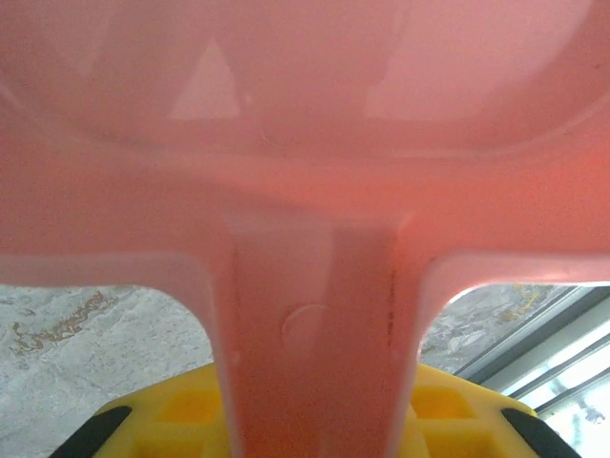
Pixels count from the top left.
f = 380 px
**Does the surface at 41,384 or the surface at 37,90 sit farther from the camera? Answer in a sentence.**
Looking at the surface at 41,384 and the surface at 37,90, the one further back is the surface at 41,384.

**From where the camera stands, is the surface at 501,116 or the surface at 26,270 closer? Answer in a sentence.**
Of the surface at 501,116 and the surface at 26,270, the one in front from the camera's view is the surface at 26,270.

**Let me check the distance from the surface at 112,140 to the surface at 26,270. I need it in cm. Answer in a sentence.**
The distance separating the surface at 112,140 and the surface at 26,270 is roughly 3.4 centimeters.

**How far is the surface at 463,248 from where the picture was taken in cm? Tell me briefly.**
The camera depth at the surface at 463,248 is 4.6 centimeters.

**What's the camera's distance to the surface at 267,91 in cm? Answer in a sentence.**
The camera sees the surface at 267,91 at a depth of 6.9 centimeters.

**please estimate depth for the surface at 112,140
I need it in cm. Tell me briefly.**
The depth of the surface at 112,140 is 7.0 centimeters.

